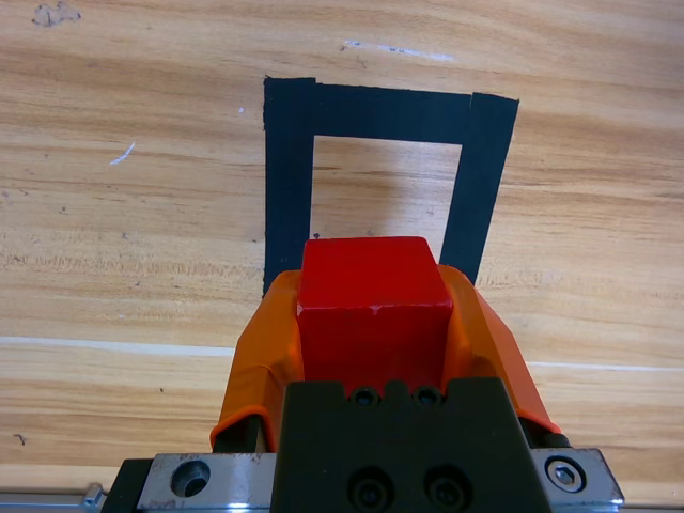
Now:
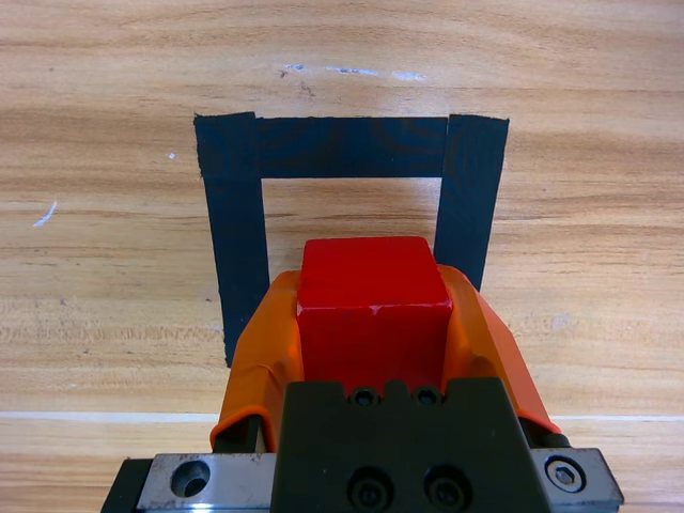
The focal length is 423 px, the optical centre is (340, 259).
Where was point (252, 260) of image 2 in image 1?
[297, 206]
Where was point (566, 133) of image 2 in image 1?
[563, 114]
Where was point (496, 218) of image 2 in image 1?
[502, 182]
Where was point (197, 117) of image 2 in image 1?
[267, 78]
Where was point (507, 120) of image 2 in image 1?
[517, 100]
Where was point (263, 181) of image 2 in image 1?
[315, 137]
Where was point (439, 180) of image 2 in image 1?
[460, 146]
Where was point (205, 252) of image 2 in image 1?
[258, 197]
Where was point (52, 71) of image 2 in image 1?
[150, 29]
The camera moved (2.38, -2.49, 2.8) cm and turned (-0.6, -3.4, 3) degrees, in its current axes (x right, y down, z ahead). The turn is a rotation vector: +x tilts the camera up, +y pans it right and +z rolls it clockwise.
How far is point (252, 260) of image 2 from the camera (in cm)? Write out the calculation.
In image 1: (297, 206)
Lens distortion: small
Corrected for the turn = (297, 206) rotated by (0.6, 3.4, -3) degrees = (319, 203)
Parallax in x = 319 - 252 = 67 px
Pixels from centre = 319 - 340 = -21 px
Depth = (focal length · move right - pixels from centre · move ahead) / parallax = (423 · 2.38 - (-21) · 2.8) / 67 = (1006.74 - (-58.8)) / 67 = 1065.54 / 67 = 15.9 cm
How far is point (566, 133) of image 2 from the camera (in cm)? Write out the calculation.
In image 1: (563, 114)
Lens distortion: small
Corrected for the turn = (563, 114) rotated by (0.6, 3.4, -3) degrees = (589, 91)
Parallax in y = 91 - 133 = -42 px
Pixels from centre = 91 - 259 = -168 px
Depth = (focal length · move down - pixels from centre · move ahead) / parallax = (423 · (-2.49) - (-168) · 2.8) / (-42) = (-1053.27 - (-470.4)) / (-42) = -582.87 / (-42) = 13.9 cm
